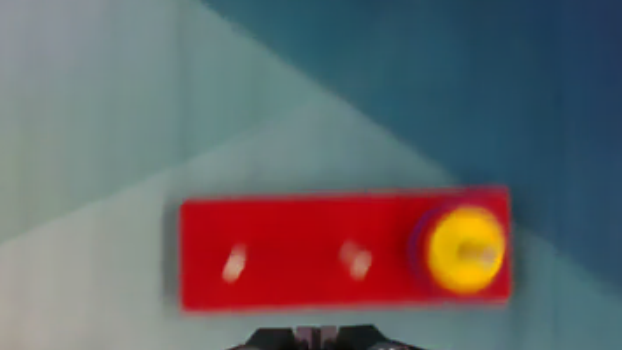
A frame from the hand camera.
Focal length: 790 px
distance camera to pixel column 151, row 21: 43.2 cm
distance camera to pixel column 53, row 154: 43.1 cm
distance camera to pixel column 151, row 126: 43.4 cm
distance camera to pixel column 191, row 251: 42.7 cm
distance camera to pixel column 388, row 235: 43.3 cm
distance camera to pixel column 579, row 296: 45.1 cm
